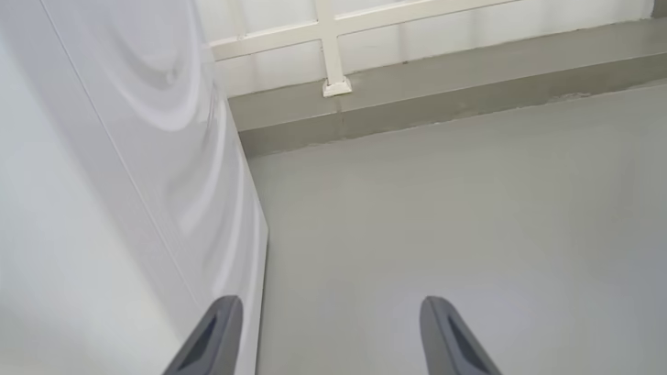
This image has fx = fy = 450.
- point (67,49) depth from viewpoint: 0.29 m
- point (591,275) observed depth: 0.63 m
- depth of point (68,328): 0.36 m
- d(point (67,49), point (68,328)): 0.22 m
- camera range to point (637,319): 0.56 m
